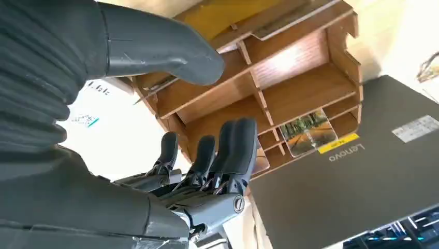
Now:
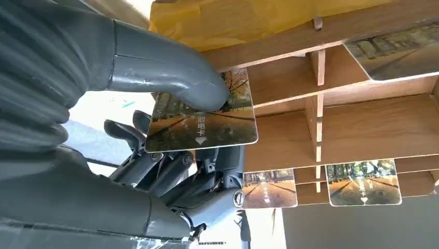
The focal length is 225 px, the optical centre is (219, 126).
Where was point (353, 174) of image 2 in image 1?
[301, 129]
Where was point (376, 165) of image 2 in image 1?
[313, 118]
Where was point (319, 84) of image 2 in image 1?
[248, 63]
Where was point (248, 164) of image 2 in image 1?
hidden
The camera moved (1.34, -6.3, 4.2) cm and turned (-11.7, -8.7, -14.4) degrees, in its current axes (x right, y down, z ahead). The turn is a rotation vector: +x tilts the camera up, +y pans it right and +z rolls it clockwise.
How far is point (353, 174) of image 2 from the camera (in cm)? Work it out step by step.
In image 1: (301, 129)
Lens distortion: small
Without the rotation = (301, 129) rotated by (11.7, 8.7, 14.4) degrees = (345, 108)
Disparity in y = 108 − 174 = -66 px
Pixels from centre = 108 − 126 = -18 px
Depth = (focal length × move down − pixels from centre × move ahead) / disparity = (225 × (-6.3) − (-18) × 4.2) / (-66) = (-1417.5 − (-75.6)) / (-66) = -1341.9 / (-66) = 20.3 cm
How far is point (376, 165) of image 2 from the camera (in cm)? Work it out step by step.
In image 1: (313, 118)
Lens distortion: small
Without the rotation = (313, 118) rotated by (11.7, 8.7, 14.4) degrees = (363, 100)
Disparity in y = 100 − 165 = -65 px
Pixels from centre = 100 − 126 = -26 px
Depth = (focal length × move down − pixels from centre × move ahead) / disparity = (225 × (-6.3) − (-26) × 4.2) / (-65) = (-1417.5 − (-109.2)) / (-65) = -1308.3 / (-65) = 20.1 cm
